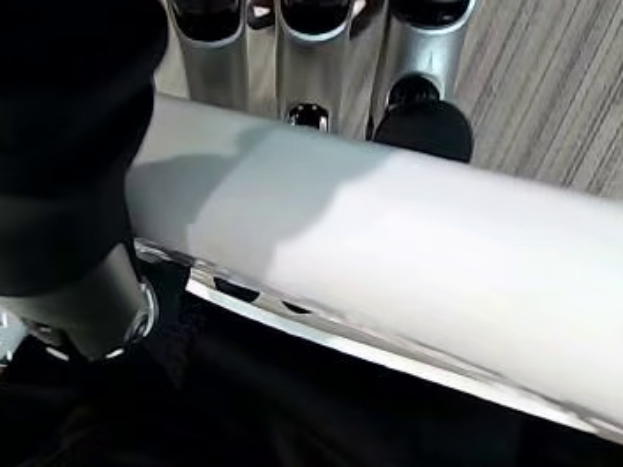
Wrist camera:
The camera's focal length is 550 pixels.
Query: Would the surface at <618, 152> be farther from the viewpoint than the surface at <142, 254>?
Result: Yes
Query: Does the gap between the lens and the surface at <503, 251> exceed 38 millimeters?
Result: Yes
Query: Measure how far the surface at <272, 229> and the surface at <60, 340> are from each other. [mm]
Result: The direct distance between the surface at <272, 229> and the surface at <60, 340> works out to 40 millimeters.
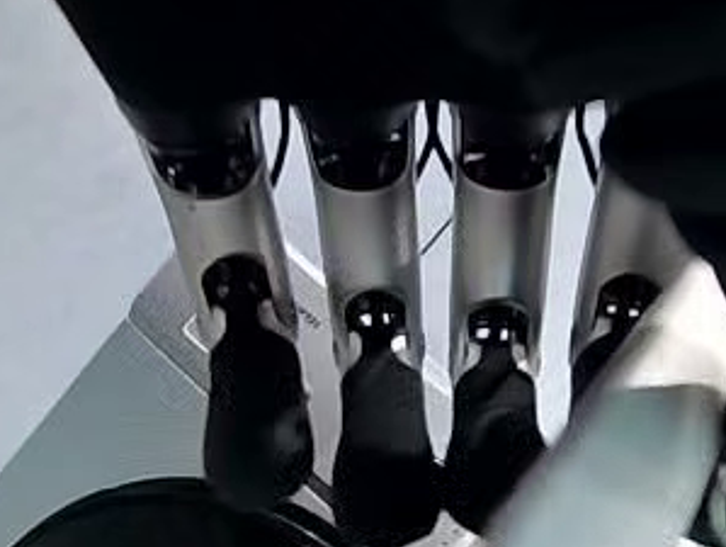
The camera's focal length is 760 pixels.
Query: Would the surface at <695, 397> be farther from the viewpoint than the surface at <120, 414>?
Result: No
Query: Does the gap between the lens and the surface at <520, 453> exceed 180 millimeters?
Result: No
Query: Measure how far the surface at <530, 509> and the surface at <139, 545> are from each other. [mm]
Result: The direct distance between the surface at <530, 509> and the surface at <139, 545> works out to 583 millimeters.
